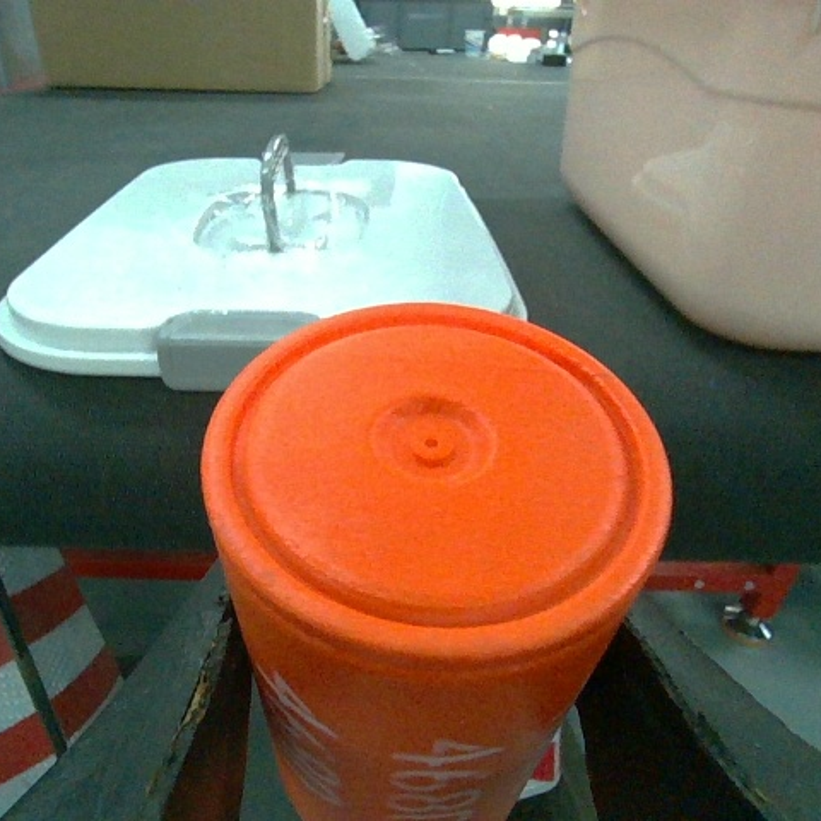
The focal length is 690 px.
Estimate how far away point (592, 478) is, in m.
0.066
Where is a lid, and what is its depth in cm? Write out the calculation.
Pixel: (435, 466)
Edge pixels: (204, 463), (666, 468)
Apparent size = sqrt((666 - 204)^2 + (468 - 463)^2) = 462 px
Real size: about 4.6 cm
Distance = focal length * real size / apparent size = 690 * 4.6 / 462 = 6.9 cm
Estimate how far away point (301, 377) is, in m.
0.073
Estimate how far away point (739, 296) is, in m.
0.271
